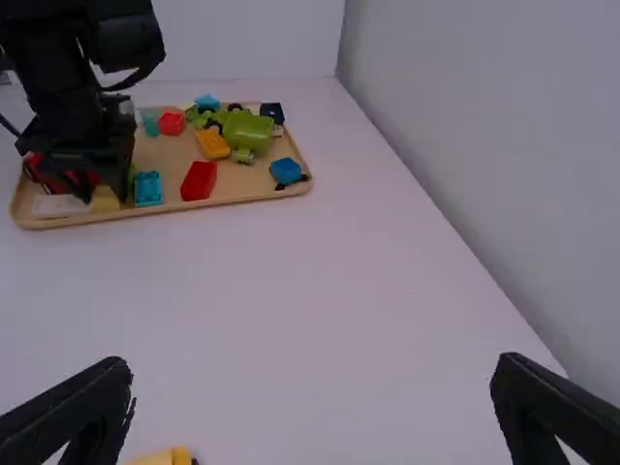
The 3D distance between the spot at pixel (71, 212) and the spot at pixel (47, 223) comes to 1.0 in.
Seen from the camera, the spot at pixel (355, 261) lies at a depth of 18.1 in.
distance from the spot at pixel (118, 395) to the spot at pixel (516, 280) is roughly 18.8 in
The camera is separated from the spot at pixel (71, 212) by 17.7 in.
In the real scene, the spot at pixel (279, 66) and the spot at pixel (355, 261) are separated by 20.9 in, point to point.
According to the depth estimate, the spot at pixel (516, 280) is 18.2 in from the camera.
